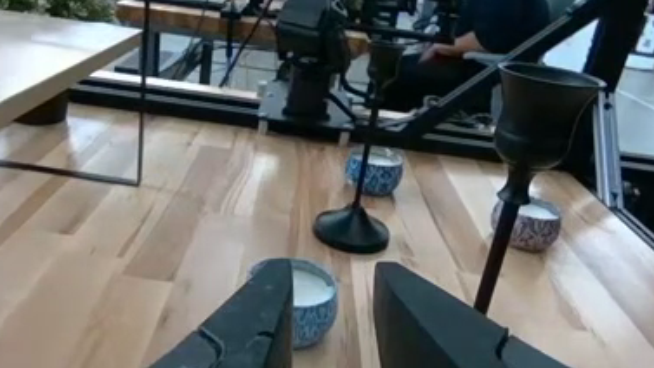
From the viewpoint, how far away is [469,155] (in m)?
0.807

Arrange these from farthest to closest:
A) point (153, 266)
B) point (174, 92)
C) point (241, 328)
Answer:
point (174, 92), point (153, 266), point (241, 328)

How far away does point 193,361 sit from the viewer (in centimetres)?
6.5

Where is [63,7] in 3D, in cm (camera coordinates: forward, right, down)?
(56.9, -27.5, -18.4)

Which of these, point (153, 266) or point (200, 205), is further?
point (200, 205)

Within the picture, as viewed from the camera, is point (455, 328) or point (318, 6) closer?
point (455, 328)

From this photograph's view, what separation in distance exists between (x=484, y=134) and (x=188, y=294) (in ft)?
1.917

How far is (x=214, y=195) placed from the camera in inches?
21.65

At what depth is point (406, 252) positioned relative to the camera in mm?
507

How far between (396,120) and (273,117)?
17.9 centimetres

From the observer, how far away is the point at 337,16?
0.724m

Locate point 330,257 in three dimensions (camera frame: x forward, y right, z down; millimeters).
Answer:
(477, 2, 63)

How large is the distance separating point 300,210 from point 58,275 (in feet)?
0.775

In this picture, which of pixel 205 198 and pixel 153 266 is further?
pixel 205 198

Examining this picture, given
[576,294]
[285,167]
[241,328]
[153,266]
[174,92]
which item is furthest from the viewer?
[174,92]

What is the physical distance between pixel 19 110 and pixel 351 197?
37.4 cm

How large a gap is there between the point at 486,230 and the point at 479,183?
0.443 ft

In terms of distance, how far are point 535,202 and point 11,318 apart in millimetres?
476

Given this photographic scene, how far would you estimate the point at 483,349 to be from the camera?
0.233ft

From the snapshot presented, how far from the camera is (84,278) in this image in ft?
1.267

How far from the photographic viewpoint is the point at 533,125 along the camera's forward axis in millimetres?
182

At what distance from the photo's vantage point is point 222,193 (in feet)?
1.829

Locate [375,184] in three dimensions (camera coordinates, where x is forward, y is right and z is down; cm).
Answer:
(61.0, 5.1, 0.1)
